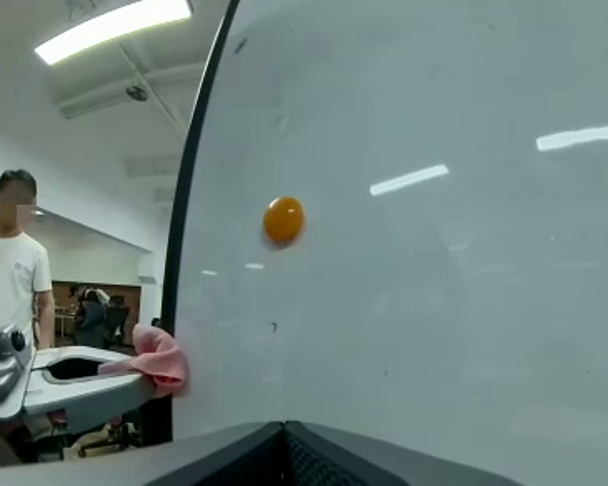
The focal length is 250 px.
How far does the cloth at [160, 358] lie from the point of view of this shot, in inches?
6.4
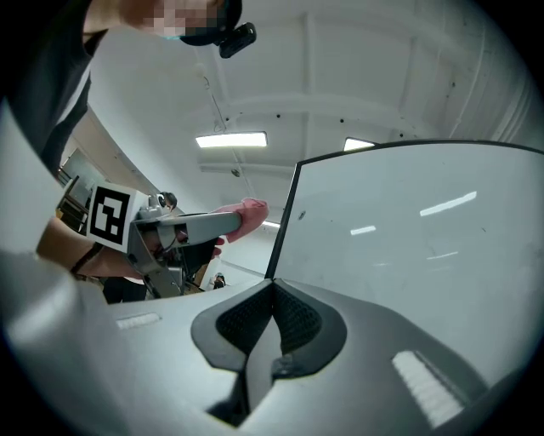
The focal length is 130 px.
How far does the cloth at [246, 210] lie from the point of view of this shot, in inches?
7.0
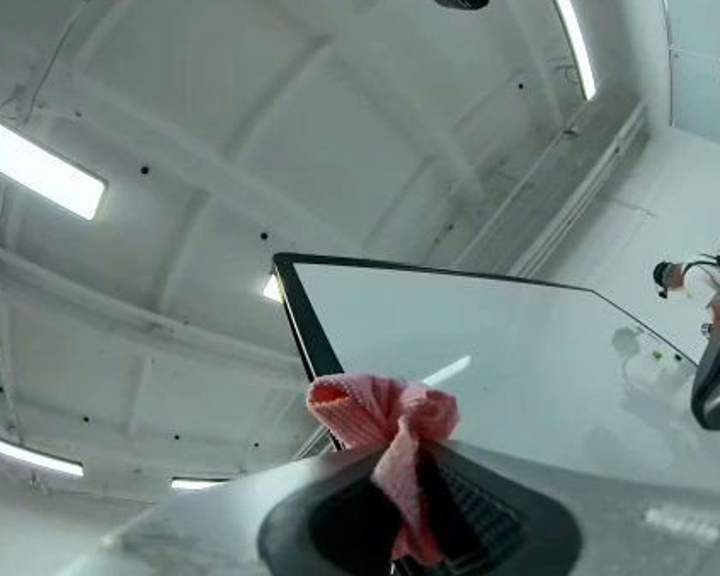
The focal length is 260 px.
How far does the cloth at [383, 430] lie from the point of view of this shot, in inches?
4.0
